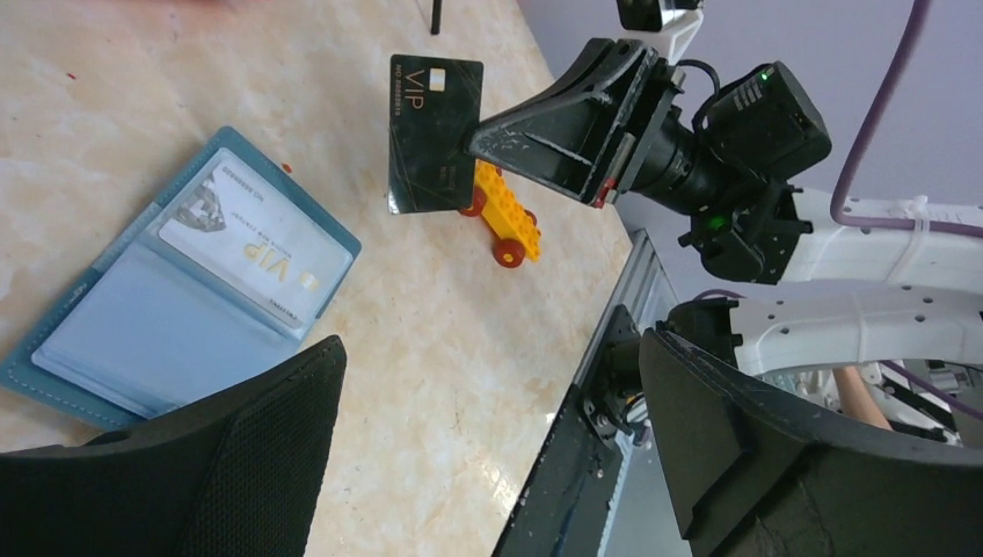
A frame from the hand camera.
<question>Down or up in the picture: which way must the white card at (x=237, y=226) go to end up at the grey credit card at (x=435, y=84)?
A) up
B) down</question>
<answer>A) up</answer>
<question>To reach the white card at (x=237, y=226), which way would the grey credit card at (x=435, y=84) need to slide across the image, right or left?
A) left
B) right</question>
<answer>A) left</answer>
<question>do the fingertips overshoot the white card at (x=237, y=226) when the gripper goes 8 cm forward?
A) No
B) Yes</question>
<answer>A) No</answer>
